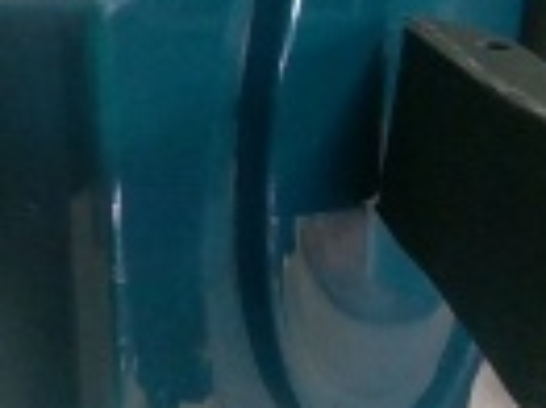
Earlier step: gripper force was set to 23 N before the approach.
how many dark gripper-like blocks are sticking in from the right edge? just one
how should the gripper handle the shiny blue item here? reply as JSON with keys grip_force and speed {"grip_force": "gentle", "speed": "slow"}
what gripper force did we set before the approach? 23 N
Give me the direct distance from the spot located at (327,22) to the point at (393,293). 0.066 m
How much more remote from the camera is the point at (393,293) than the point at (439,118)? 0.053 m
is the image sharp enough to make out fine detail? No, it's blurry and low-res, so fine detail is lost.
